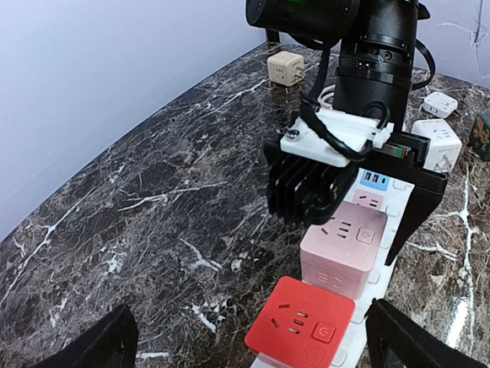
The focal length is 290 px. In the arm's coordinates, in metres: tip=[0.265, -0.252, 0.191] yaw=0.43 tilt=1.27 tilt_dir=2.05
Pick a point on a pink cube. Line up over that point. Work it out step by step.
Pink cube: pixel (338, 251)
Going straight down, the gripper lands at: (273, 363)
Gap right in the image ~ 0.054 m
Gap up in the image ~ 0.079 m
Image right, in the arm's axes = (cos(yaw), sin(yaw)) = (cos(0.43), sin(0.43)) = (0.909, 0.417)
Image up, in the arm's axes = (-sin(yaw), cos(yaw)) = (-0.417, 0.909)
Move = gap right * image right + gap up * image up = 0.054 * (0.909, 0.417) + 0.079 * (-0.417, 0.909) = (0.016, 0.094) m
Goal = tip + move = (0.265, -0.252) + (0.016, 0.094) = (0.281, -0.158) m
Distance to move = sqrt(0.016**2 + 0.094**2) = 0.095 m
Lined up before moving (within 0.02 m)? 0.095 >= 0.02, so no
